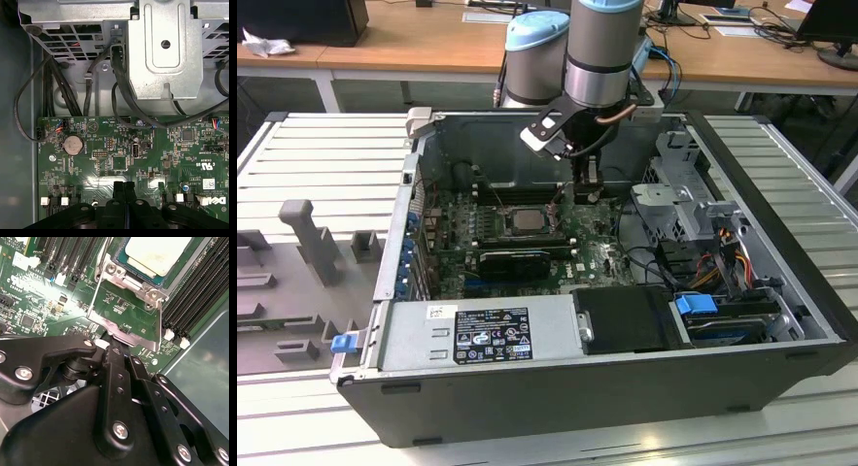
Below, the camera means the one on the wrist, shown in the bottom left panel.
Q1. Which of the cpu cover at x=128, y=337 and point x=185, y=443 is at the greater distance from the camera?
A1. the cpu cover at x=128, y=337

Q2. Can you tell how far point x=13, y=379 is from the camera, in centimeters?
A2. 6 cm

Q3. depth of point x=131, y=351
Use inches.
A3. 9 in

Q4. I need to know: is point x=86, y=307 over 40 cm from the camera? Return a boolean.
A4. false

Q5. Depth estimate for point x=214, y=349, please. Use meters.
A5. 0.18 m

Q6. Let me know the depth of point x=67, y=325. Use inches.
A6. 8 in

